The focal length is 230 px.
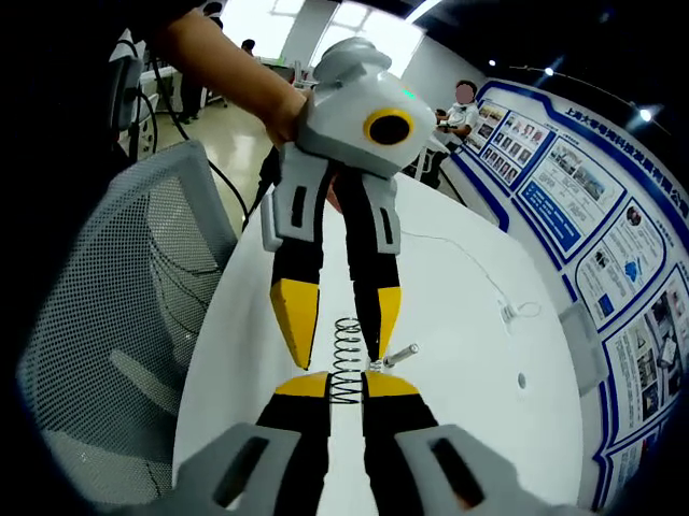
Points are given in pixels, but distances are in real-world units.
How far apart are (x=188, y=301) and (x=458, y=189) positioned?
4062 mm

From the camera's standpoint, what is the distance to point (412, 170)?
2274 millimetres

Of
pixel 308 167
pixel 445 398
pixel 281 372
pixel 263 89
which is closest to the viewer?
pixel 308 167

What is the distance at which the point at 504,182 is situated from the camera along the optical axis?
2.401 metres

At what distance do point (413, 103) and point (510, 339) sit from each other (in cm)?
54.1

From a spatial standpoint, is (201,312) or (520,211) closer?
(201,312)

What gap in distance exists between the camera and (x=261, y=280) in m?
0.282

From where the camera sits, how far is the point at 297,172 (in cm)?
12.5

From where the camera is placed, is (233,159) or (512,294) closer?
(512,294)

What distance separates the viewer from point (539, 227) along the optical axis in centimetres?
178.3

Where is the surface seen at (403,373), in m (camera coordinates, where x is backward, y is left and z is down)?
(-0.274, -0.073, 0.145)

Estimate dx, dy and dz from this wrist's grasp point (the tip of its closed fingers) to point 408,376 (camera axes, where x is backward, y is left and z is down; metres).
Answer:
(-0.148, -0.077, 0.089)

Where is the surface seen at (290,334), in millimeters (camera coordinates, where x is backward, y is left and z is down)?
(-110, 30, 36)

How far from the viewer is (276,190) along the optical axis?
11.8cm

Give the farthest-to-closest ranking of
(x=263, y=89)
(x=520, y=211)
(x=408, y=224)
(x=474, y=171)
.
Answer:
1. (x=474, y=171)
2. (x=520, y=211)
3. (x=408, y=224)
4. (x=263, y=89)

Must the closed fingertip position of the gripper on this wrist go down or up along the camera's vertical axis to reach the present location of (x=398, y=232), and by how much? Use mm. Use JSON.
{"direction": "up", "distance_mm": 84}

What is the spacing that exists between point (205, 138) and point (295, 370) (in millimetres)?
2712

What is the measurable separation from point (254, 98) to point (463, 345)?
1.511 feet

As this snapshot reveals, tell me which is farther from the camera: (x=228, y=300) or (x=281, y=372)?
(x=228, y=300)

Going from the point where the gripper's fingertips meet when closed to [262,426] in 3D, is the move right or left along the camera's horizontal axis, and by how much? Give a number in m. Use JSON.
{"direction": "left", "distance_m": 0.031}

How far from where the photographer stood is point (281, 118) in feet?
0.507

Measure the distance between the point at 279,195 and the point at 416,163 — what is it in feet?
7.927

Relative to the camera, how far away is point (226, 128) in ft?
7.017

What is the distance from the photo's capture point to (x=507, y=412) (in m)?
0.283

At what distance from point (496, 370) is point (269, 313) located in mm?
419

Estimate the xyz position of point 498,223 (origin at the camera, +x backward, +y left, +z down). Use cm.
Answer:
(-243.7, -194.1, -55.2)

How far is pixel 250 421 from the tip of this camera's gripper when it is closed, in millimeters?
145
